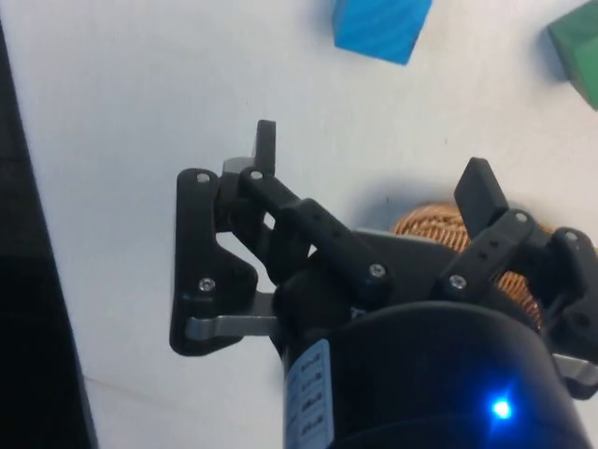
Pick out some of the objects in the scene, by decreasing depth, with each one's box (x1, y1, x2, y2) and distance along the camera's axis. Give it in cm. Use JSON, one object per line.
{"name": "brown wicker basket", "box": [393, 203, 542, 327], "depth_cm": 42.4}
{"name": "blue wooden block", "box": [333, 0, 432, 65], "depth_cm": 34.6}

